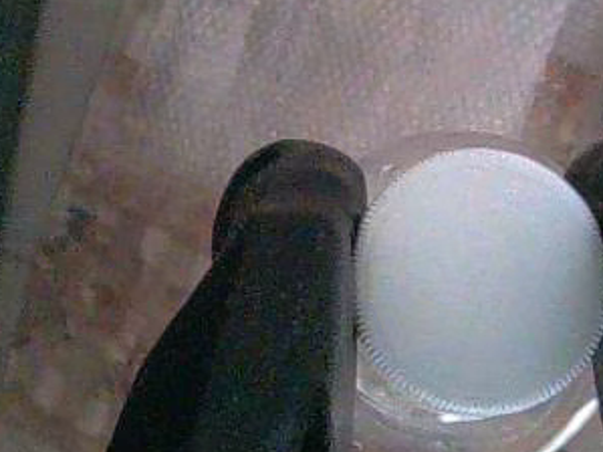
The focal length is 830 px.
Q: Of the surface at (87, 85) and the surface at (154, 360), which lies nearer to the camera?
A: the surface at (154, 360)
Q: Which is at less depth: the surface at (376, 259) or the surface at (571, 1)?
A: the surface at (376, 259)
Q: Depth reading at the surface at (480, 166)?
A: around 8.7 cm
Q: How far does the surface at (277, 297) sit from the surface at (87, 85)?
A: around 69.3 cm
Q: What's the range from the camera to the surface at (277, 297)?
A: around 7.2 cm
